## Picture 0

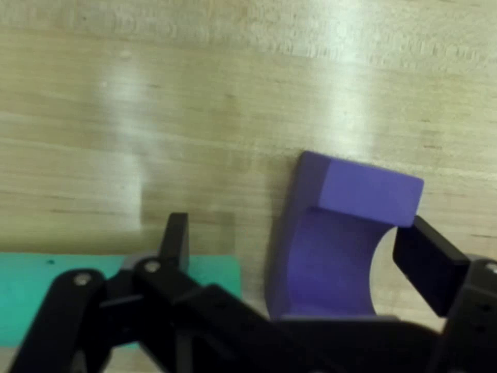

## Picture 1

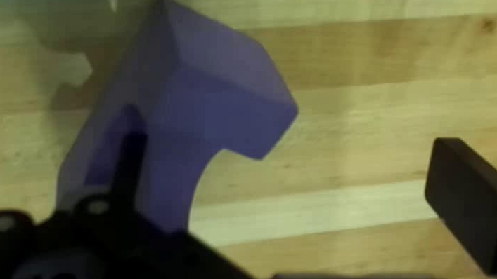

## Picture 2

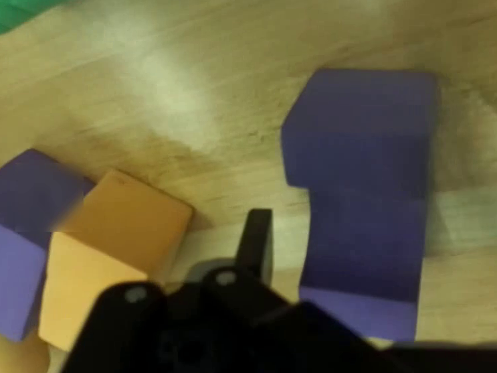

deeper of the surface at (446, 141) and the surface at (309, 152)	The surface at (446, 141)
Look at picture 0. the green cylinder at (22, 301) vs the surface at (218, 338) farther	The green cylinder at (22, 301)
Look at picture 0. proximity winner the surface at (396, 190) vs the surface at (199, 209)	The surface at (396, 190)
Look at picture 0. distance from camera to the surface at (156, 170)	17.2 centimetres
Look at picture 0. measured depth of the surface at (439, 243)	13.5 centimetres
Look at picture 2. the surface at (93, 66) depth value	18.4 centimetres
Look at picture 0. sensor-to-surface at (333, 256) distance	16.2 centimetres
